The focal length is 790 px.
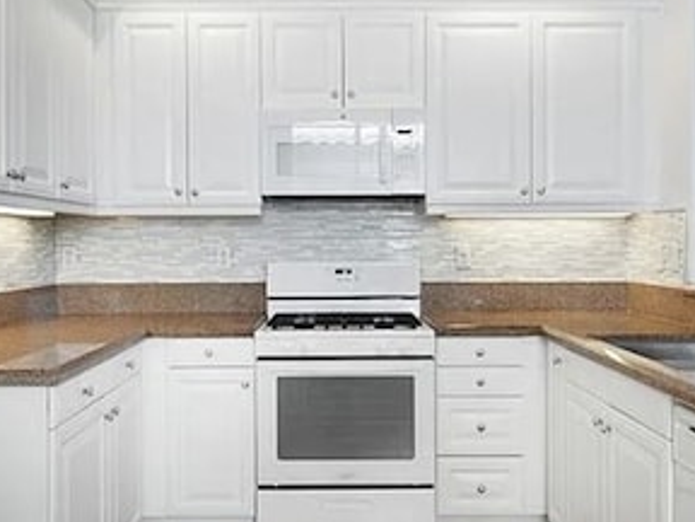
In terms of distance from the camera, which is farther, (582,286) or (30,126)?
(582,286)

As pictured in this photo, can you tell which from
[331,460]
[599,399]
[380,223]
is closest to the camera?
[599,399]

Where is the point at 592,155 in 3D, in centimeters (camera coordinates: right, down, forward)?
(110, -47, 353)

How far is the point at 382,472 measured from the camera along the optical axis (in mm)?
3189

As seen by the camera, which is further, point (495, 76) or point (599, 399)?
point (495, 76)

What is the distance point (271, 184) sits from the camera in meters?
3.49

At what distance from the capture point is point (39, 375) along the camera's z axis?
2189 millimetres

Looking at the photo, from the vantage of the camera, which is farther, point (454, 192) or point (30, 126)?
point (454, 192)

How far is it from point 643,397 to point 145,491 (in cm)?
202

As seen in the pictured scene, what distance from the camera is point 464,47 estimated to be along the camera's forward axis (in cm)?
351

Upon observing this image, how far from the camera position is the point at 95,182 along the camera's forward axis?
3.49 m

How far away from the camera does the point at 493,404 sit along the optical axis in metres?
3.27

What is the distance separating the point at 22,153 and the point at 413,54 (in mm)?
1717

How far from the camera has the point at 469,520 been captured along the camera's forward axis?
332 cm

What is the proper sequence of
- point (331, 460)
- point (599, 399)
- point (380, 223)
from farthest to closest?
1. point (380, 223)
2. point (331, 460)
3. point (599, 399)

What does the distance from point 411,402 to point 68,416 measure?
4.50 ft

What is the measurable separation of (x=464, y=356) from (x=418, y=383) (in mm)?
229

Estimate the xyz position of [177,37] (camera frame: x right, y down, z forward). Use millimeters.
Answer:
(-760, -1000, 3507)

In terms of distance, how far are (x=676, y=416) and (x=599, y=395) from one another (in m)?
0.60

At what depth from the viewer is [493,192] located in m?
3.53

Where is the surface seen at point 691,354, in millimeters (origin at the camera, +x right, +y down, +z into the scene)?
(1265, 340, 2900)

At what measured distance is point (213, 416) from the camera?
3.23 m

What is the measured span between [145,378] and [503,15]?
220 cm
